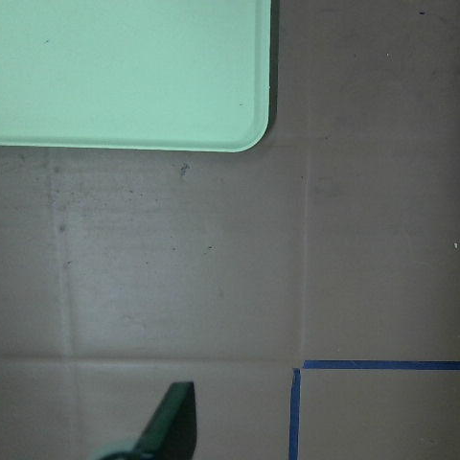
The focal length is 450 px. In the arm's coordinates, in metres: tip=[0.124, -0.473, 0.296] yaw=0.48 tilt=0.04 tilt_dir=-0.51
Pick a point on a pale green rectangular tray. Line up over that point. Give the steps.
Pale green rectangular tray: at (122, 74)
Going straight down, the gripper lands at: (303, 249)
Offset right in the image ~ -0.165 m
Offset up in the image ~ 0.173 m
Image right, in the arm's axes = (cos(yaw), sin(yaw)) = (cos(0.48), sin(0.48)) = (0.887, 0.462)
Image up, in the arm's axes = (-sin(yaw), cos(yaw)) = (-0.462, 0.887)
Move = offset right * image right + offset up * image up = -0.165 * (0.887, 0.462) + 0.173 * (-0.462, 0.887) = (-0.226, 0.077) m
Target = tip + move = (0.124, -0.473) + (-0.226, 0.077) = (-0.102, -0.396) m
Distance to move = sqrt((-0.226)**2 + 0.077**2) = 0.239 m
Lined up already (within 0.02 m)? 0.239 >= 0.02, so no
